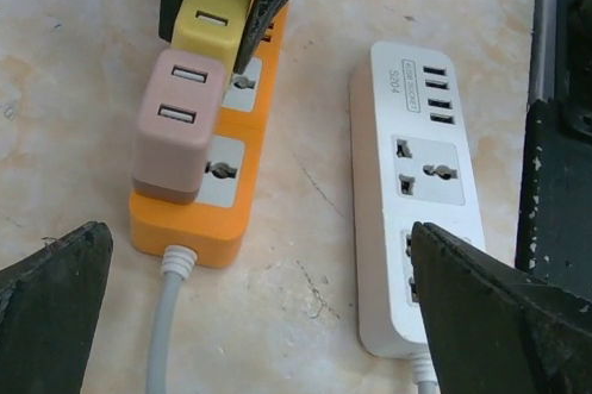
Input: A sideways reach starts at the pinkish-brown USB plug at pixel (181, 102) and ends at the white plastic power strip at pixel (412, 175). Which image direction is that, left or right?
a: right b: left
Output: a: right
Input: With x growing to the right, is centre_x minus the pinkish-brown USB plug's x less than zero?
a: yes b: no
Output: b: no
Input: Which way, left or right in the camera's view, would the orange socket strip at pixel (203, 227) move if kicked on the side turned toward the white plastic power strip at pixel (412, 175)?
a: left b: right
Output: a: left
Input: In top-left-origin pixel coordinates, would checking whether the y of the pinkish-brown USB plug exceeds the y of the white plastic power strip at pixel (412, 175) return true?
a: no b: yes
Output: a: no
